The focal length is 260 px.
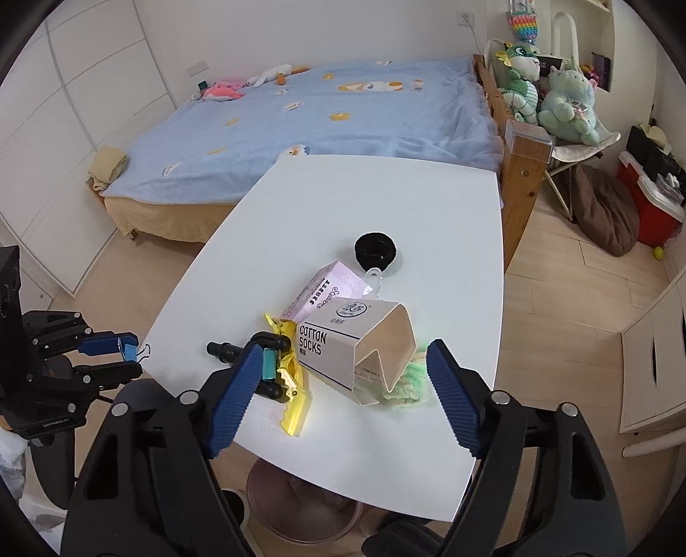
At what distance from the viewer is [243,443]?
0.167 m

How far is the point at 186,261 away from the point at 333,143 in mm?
913

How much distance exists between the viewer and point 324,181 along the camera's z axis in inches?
13.41

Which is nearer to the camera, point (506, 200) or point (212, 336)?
point (212, 336)

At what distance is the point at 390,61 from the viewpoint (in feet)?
3.279

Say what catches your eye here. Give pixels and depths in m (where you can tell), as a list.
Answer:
- yellow wrapper (294,411): 0.169 m
- black hair tie (376,250)
- pink bin (300,506)
- clip (130,353): 0.156 m
- bed (322,129): 0.636 m
- pink carton (326,291): 0.207 m

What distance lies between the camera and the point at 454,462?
13.5cm

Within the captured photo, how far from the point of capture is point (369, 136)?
48.4 centimetres

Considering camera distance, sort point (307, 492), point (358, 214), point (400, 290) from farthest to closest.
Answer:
point (307, 492), point (358, 214), point (400, 290)

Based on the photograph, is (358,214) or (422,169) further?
(422,169)

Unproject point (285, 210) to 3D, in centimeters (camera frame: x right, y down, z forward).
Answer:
(-7.2, -8.4, 31.9)

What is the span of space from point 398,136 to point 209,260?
0.411 meters

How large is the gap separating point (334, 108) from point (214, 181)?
0.471 meters

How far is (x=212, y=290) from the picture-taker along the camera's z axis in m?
0.264

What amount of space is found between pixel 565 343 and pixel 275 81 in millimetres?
1843

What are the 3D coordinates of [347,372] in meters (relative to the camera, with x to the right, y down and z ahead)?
(0.002, 0.049, 0.130)

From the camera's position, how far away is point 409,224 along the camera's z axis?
267 millimetres

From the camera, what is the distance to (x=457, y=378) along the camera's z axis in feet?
0.276
